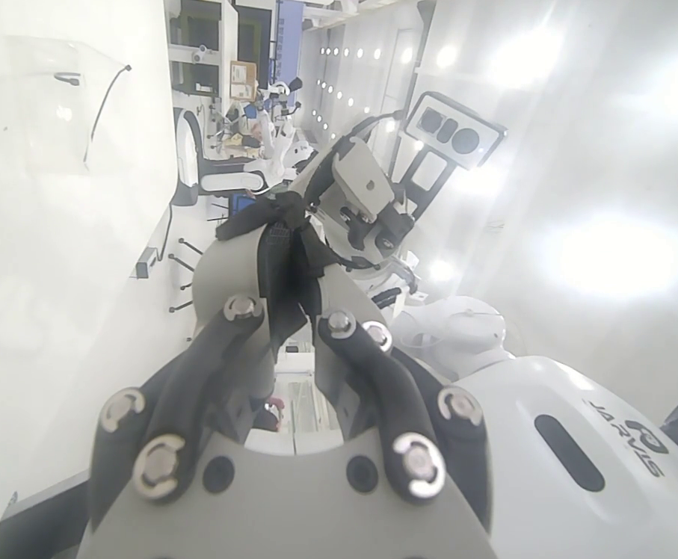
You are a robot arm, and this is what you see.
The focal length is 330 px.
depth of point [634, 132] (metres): 3.40
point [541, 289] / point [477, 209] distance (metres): 1.29
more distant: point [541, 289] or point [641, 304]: point [541, 289]
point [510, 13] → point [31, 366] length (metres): 5.75
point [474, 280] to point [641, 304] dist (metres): 1.70
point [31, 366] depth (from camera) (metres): 0.24
